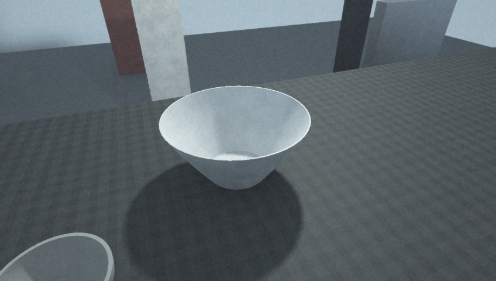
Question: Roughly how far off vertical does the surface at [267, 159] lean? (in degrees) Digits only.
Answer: 26

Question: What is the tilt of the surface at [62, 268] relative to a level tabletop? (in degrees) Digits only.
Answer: 51

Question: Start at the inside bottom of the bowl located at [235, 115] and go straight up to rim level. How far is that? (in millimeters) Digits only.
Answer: 77

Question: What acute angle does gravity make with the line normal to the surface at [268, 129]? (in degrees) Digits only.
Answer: 58

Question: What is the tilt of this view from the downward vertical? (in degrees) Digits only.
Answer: 56

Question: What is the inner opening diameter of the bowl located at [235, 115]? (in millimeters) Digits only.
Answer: 167

